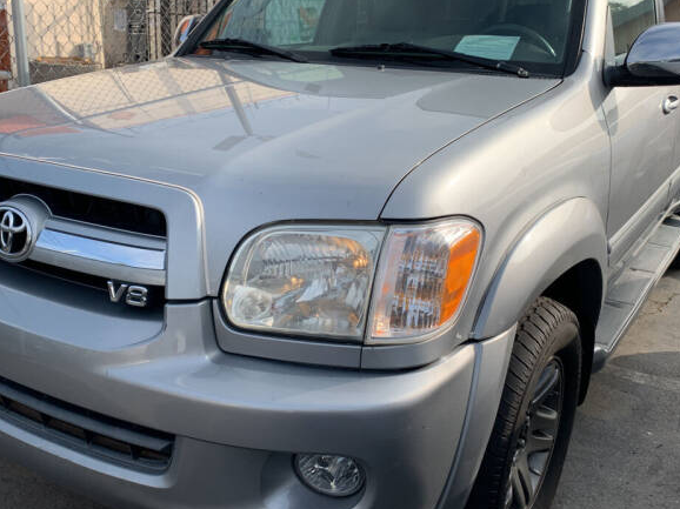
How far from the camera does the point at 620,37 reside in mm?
2870

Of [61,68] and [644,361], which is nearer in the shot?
[644,361]

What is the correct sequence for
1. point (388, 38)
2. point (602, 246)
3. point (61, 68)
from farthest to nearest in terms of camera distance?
point (61, 68)
point (388, 38)
point (602, 246)

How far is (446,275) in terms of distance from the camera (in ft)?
5.48

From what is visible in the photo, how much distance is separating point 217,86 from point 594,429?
192 cm

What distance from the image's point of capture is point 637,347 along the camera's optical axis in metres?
3.88

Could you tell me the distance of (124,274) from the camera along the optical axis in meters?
1.72

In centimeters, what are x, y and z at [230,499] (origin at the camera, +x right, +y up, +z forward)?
(-23, -51, 167)

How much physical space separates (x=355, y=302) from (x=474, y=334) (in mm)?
279

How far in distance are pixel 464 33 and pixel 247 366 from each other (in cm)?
161

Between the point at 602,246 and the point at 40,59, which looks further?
the point at 40,59

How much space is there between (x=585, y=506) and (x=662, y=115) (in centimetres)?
154

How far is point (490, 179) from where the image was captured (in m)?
1.80

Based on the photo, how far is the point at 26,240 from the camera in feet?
6.06

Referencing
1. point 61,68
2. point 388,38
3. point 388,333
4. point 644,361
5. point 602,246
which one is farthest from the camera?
point 61,68

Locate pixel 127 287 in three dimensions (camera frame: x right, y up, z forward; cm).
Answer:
(-46, -7, 173)

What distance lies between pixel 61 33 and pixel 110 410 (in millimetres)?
7546

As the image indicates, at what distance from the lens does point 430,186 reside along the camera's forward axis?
1.68 meters

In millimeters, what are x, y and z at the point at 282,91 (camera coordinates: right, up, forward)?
(-169, 482, 2356)

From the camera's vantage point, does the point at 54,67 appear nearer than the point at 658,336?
No

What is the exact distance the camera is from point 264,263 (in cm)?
167

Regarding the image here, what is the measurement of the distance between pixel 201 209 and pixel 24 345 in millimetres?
522

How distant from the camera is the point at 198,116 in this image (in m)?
2.09
